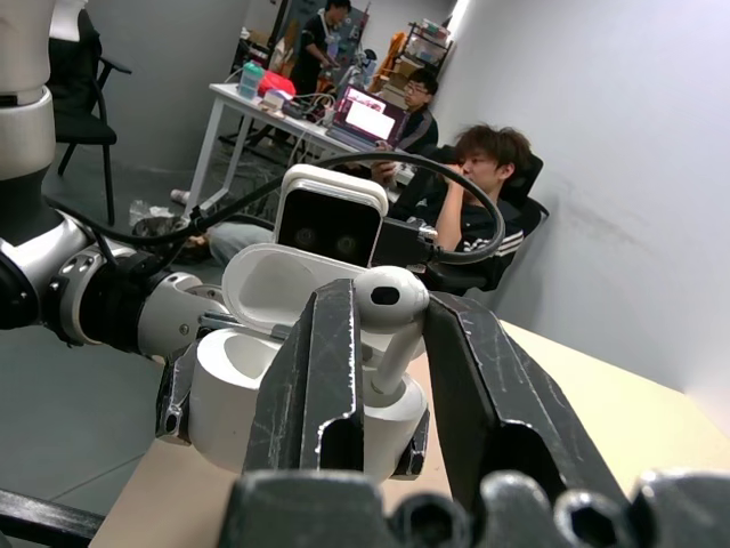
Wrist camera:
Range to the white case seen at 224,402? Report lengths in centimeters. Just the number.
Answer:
12.8
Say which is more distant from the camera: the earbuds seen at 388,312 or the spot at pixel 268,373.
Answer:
earbuds seen at 388,312
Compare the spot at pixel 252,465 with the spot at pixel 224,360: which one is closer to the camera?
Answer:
spot at pixel 252,465
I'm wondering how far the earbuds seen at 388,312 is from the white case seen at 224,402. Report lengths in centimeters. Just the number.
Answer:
6.3
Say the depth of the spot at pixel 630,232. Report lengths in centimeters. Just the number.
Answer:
111.1
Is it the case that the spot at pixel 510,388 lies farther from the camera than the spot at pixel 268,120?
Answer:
No
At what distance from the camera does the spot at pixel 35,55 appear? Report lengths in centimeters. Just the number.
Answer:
23.8
